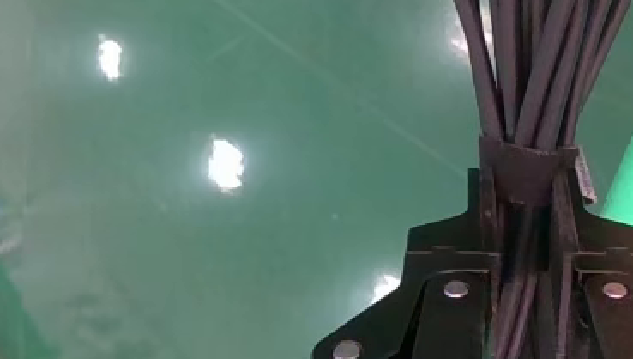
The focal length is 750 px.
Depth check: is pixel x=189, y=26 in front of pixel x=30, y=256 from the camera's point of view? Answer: yes
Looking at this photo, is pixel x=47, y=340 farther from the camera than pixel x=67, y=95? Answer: yes
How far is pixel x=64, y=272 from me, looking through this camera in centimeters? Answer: 122.3 cm
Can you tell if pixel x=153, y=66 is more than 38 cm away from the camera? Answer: yes
